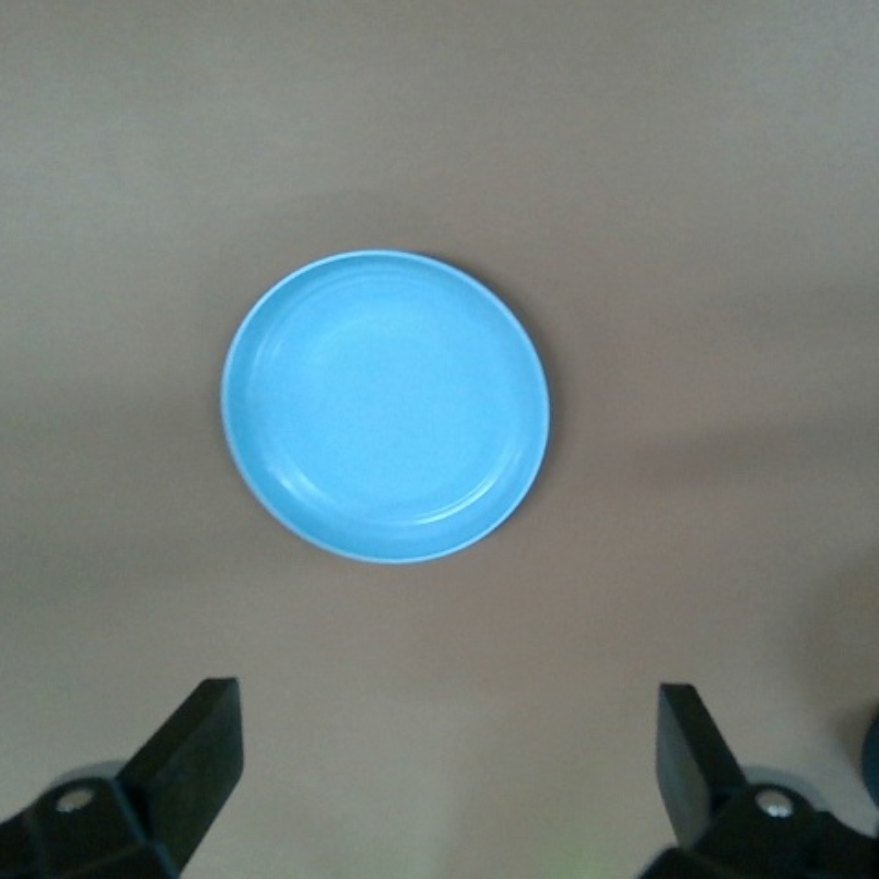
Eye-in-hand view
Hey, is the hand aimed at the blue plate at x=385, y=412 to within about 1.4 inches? no
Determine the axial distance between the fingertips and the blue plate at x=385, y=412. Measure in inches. 11.4 inches
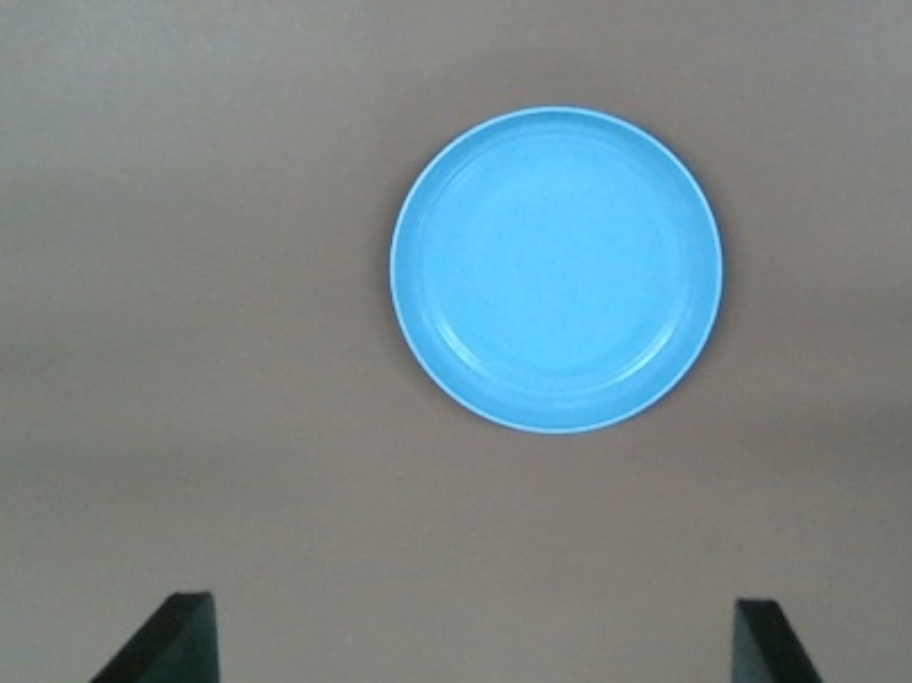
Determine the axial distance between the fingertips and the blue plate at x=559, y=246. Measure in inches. 15.0 inches
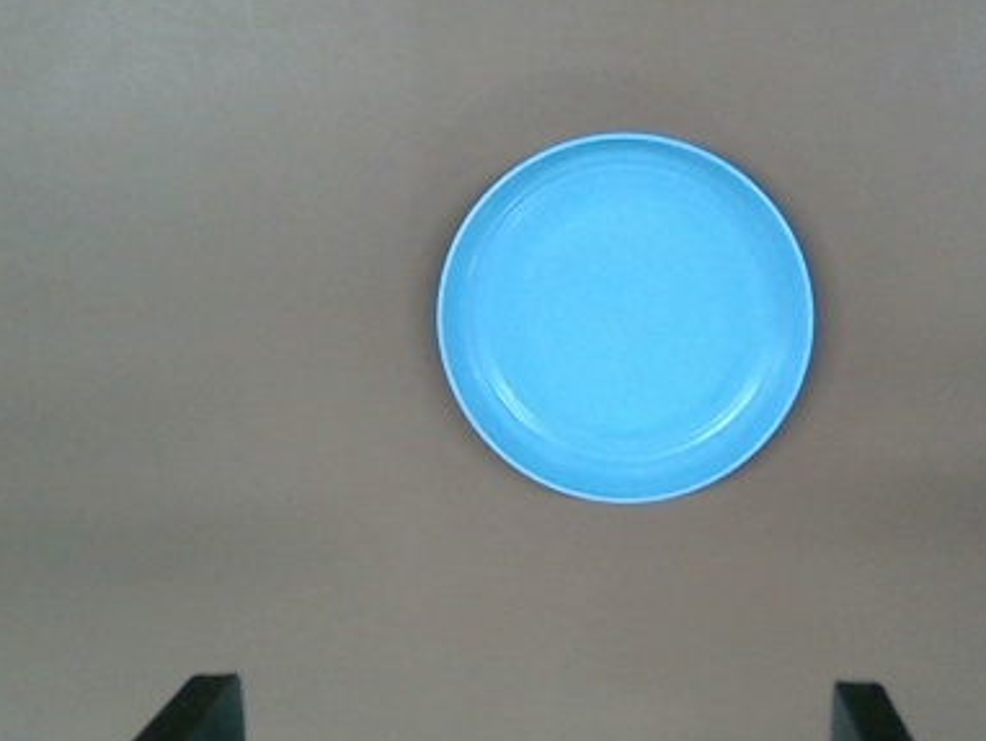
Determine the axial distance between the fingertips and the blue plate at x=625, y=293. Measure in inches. 15.1 inches
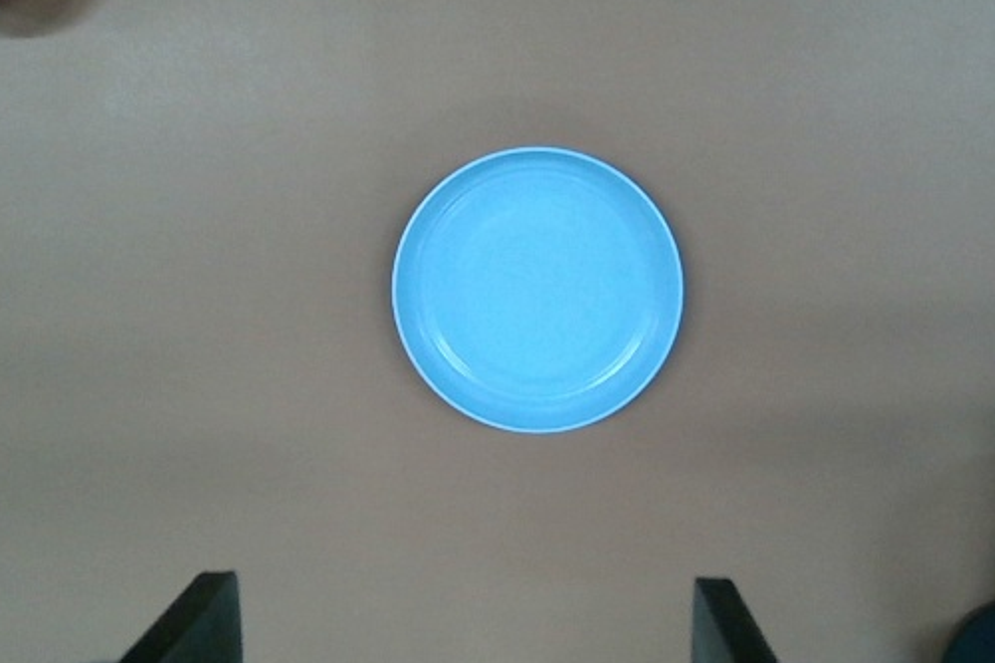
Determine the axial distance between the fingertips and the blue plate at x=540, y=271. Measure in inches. 15.0 inches
